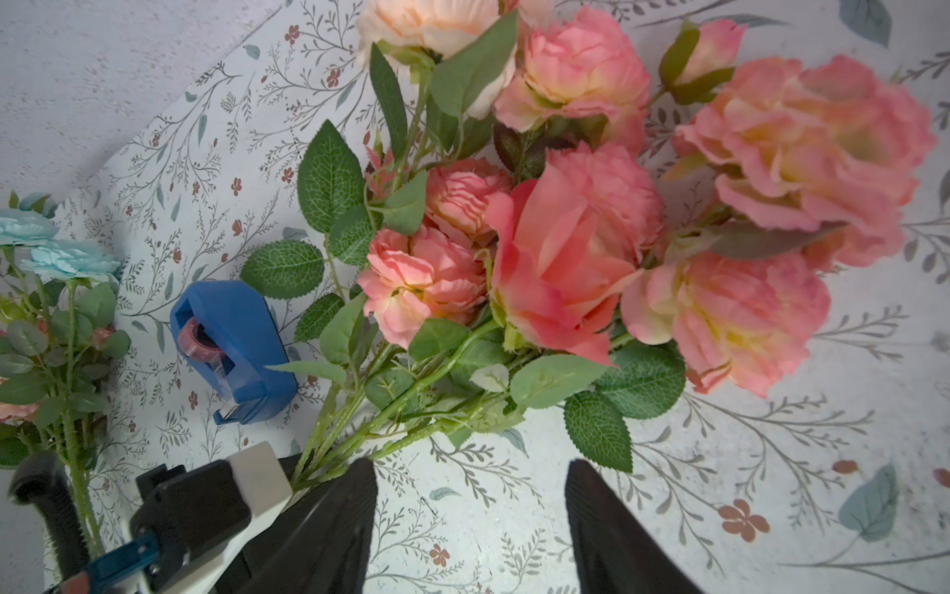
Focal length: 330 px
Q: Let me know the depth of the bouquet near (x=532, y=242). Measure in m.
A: 0.13
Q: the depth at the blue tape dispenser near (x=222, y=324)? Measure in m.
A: 0.27
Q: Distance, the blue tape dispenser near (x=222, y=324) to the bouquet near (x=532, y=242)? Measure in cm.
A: 27
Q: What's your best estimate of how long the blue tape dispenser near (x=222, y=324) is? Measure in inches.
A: 5
